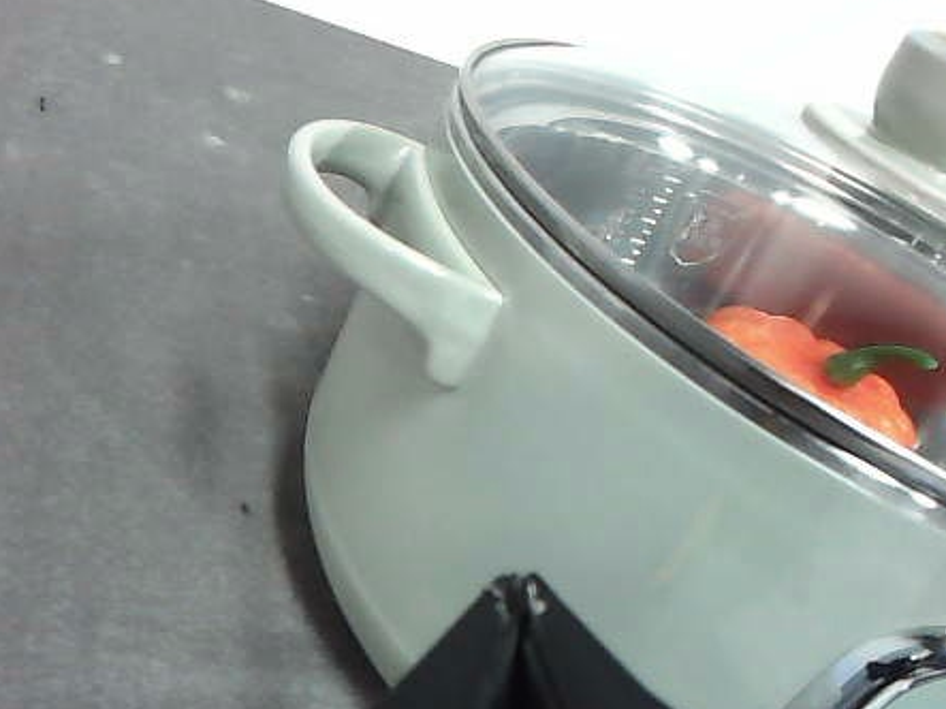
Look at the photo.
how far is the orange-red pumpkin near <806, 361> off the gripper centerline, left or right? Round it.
Looks like 9 centimetres right.

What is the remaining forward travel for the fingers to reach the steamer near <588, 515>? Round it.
That'd be 6 centimetres.

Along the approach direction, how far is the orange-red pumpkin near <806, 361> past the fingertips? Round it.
The orange-red pumpkin near <806, 361>: 16 centimetres.

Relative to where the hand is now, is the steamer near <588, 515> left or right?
Right, that's it.

